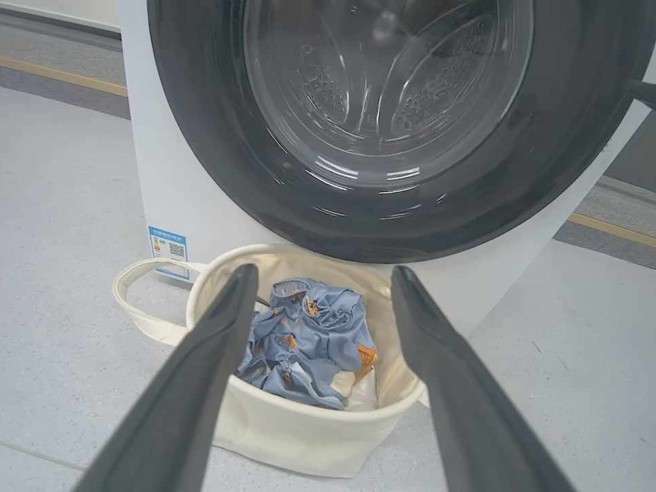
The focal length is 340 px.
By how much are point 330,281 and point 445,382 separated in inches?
18.72

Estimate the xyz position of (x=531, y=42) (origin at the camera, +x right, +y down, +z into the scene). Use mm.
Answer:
(210, -210, 325)

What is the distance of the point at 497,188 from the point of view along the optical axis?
0.395m

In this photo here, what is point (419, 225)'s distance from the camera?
44.8 cm

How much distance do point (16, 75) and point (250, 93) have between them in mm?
1302

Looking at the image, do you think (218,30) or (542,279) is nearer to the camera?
(218,30)

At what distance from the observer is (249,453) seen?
435 mm

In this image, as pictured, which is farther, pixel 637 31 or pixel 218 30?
pixel 218 30

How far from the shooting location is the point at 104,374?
1.707 ft

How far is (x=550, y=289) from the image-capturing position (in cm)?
94.8

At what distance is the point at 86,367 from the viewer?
1.715 ft

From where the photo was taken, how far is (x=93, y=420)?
47.0 cm

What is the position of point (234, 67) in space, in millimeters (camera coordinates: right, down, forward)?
(-114, -216, 400)

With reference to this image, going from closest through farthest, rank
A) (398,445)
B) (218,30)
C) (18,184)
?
(218,30) → (398,445) → (18,184)

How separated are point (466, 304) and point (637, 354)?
648 mm

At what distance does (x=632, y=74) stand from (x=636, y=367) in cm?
82.6

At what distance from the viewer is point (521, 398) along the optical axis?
2.120ft

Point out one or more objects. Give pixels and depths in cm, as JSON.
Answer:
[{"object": "white washing machine", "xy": [172, 205], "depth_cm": 54.3}]
